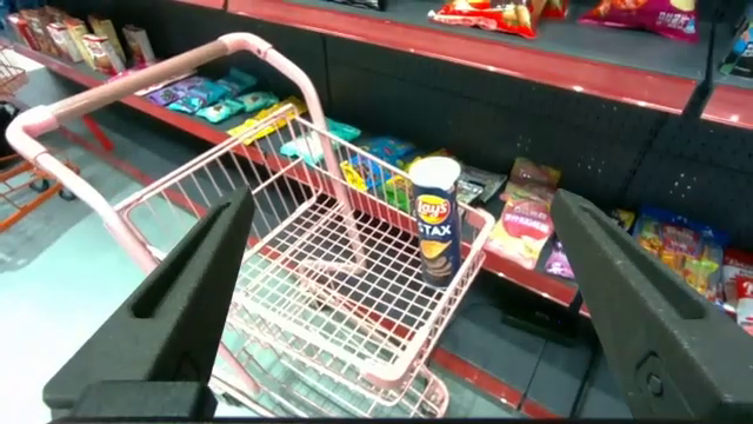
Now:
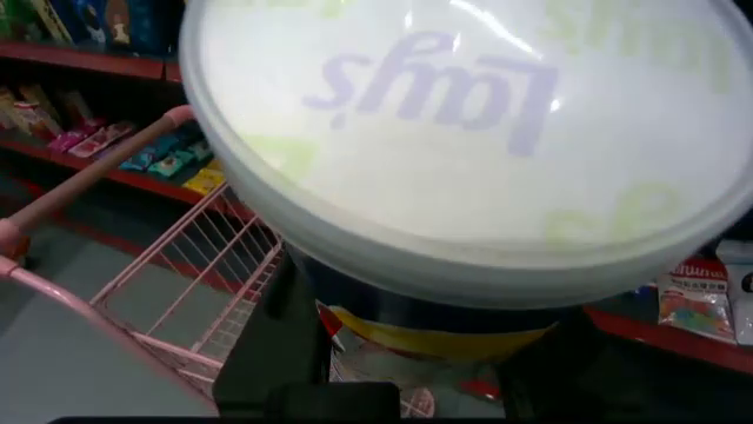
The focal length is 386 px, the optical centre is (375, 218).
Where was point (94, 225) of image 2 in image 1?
[140, 167]
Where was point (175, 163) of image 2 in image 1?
[223, 110]
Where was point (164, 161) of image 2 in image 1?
[213, 107]
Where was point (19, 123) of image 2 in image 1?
[86, 56]
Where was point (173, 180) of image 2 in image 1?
[218, 126]
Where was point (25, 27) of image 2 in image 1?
out of view
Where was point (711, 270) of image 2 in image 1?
out of view
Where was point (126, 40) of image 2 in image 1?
out of view
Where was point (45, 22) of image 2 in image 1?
out of view
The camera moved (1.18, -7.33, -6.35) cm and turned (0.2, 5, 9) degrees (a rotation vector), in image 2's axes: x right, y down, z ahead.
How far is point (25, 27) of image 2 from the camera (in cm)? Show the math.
Same point in image 1: out of view, so can't triangulate
Estimated depth ≈ 106.2 cm
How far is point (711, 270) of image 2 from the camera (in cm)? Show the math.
Same point in image 1: out of view, so can't triangulate
Estimated depth ≈ 78.7 cm
